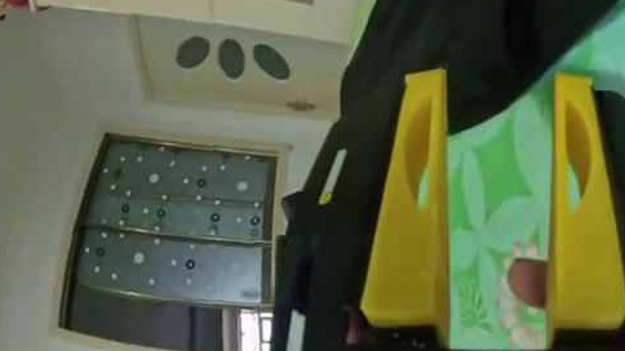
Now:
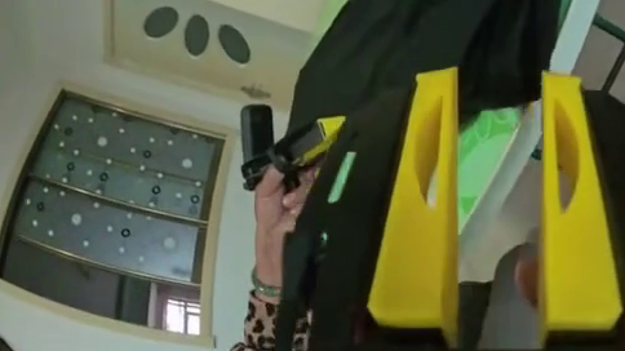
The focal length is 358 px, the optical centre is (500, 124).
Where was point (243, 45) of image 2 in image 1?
[281, 62]
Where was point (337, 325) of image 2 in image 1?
on the gripper
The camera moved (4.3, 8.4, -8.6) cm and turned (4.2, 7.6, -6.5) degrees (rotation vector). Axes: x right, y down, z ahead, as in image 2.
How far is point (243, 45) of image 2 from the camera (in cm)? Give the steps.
Same point in image 1: (281, 62)
Lens distortion: too large to triangulate
Depth ≈ 204.9 cm
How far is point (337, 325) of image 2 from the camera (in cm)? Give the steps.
Same point in image 1: it moves with the camera, so can't triangulate
Depth ≈ 5.7 cm
